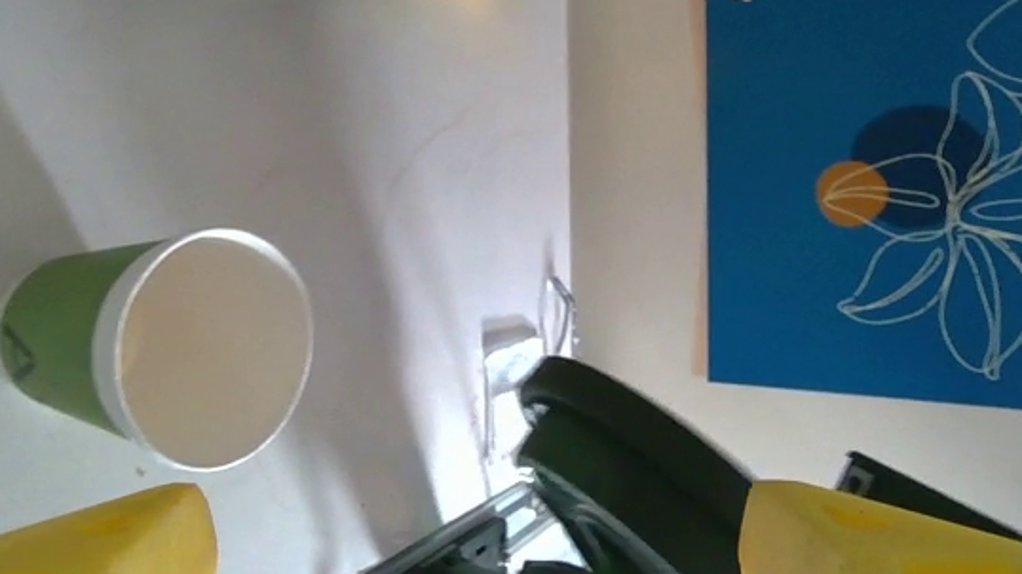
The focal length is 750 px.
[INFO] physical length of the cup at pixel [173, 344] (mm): 118
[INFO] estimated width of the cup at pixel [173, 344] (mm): 76
